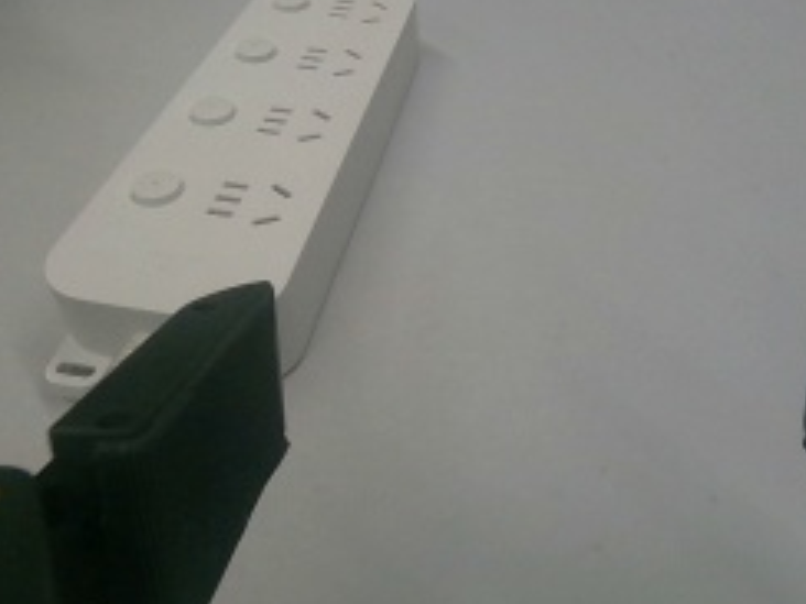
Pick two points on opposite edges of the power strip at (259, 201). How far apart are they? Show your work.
True size ≈ 7.4 cm
Endpoints: (132, 151), (347, 236)
Size in the image = √((347 - 132)² + (236 - 151)²) = 231 px
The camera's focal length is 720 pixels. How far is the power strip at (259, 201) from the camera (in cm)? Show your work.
Distance from the camera = focal length × true size / size in the image = 720 × 7.4 / 231 = 23.1 cm
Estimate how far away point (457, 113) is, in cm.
31.3
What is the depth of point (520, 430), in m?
0.206
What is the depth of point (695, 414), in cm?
21.4
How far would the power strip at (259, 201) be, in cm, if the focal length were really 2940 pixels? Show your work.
Distance from the camera = focal length × true size / size in the image = 2940 × 7.4 / 231 = 94.2 cm
